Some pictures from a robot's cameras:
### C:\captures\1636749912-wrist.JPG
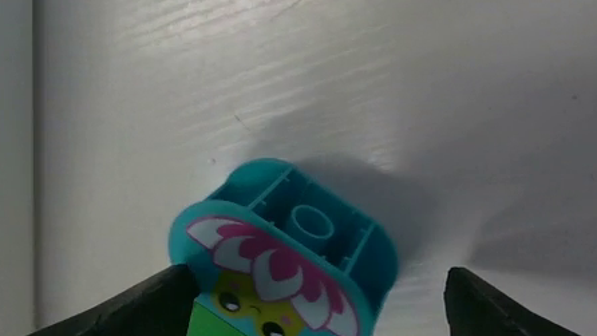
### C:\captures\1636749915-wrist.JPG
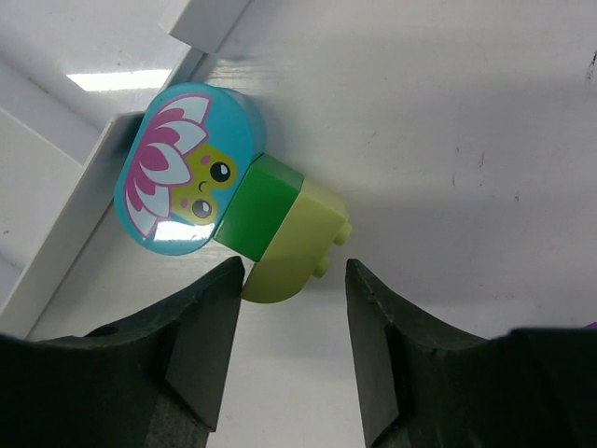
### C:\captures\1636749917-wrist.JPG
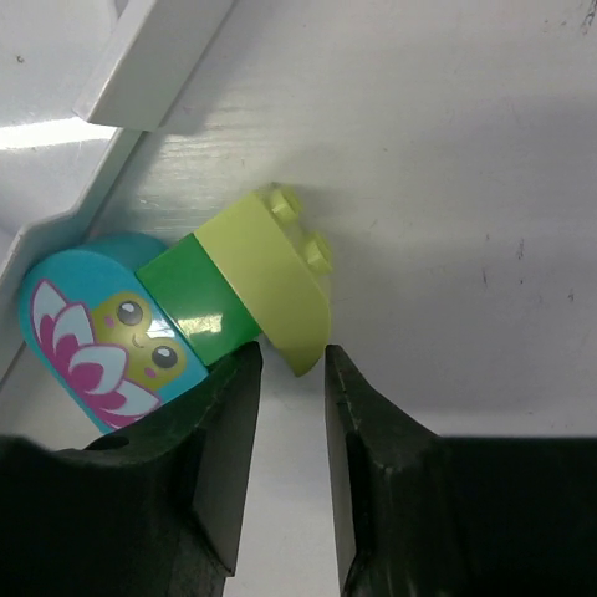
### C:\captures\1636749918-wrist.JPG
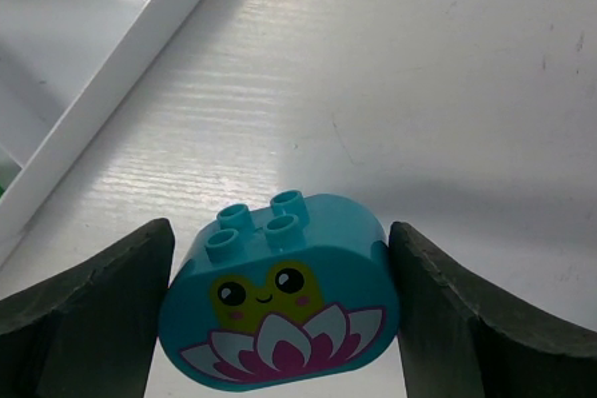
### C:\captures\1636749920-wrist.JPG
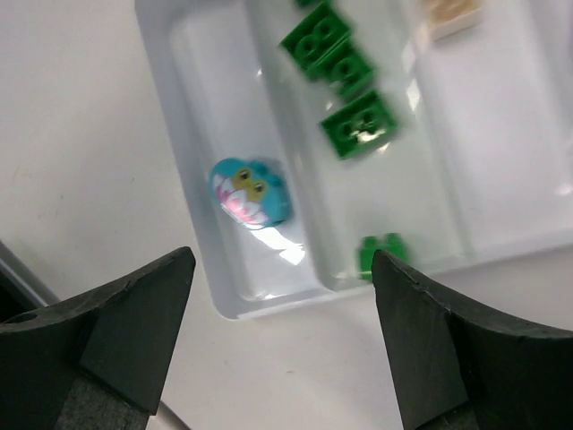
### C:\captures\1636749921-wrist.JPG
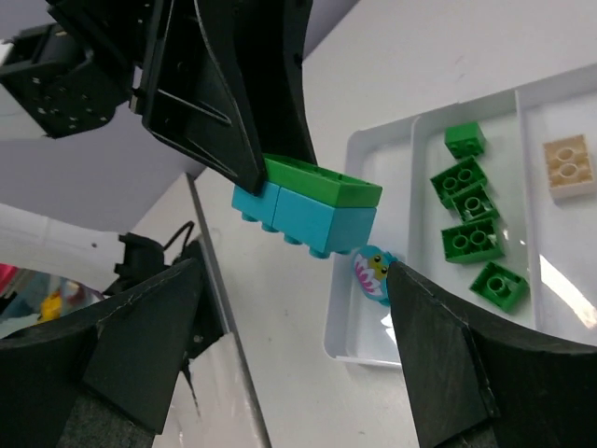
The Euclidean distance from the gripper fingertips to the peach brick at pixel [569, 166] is 28.3 centimetres.
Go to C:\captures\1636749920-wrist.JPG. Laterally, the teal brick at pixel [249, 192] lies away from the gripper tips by 2.8 centimetres left.
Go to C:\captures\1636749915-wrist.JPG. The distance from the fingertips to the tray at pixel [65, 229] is 8.7 centimetres.
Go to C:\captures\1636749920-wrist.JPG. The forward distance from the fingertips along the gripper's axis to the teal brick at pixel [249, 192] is 9.9 centimetres.
